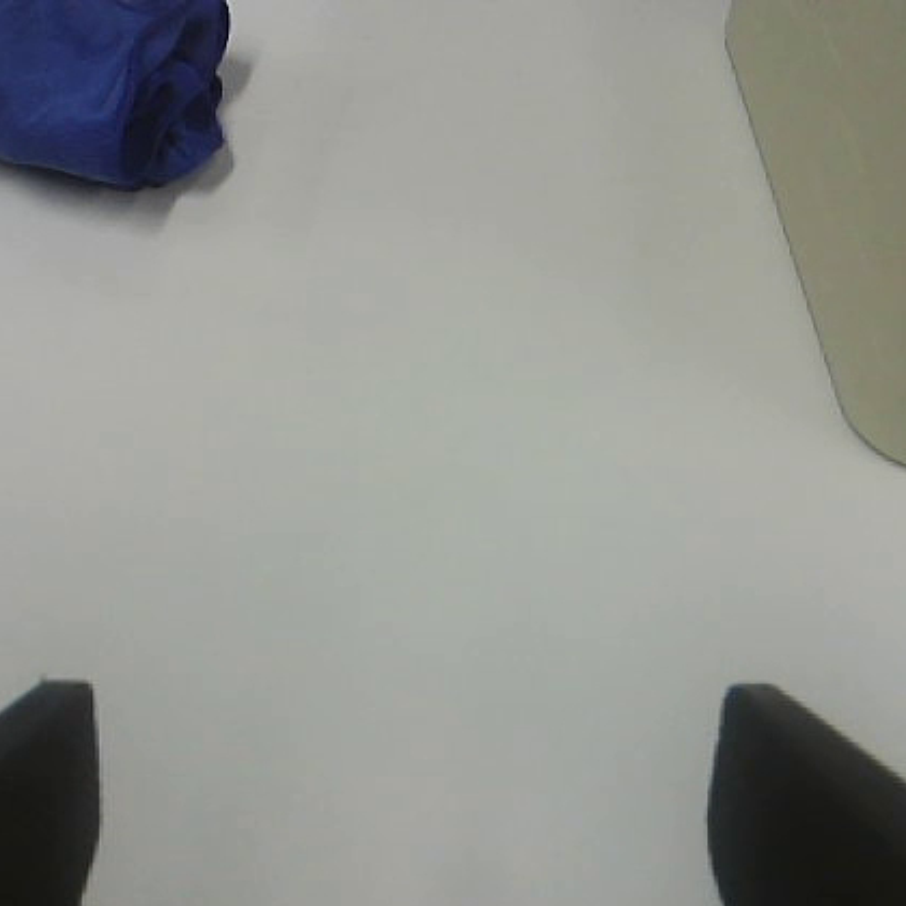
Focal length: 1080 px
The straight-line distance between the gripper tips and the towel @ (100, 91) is 0.396 m.
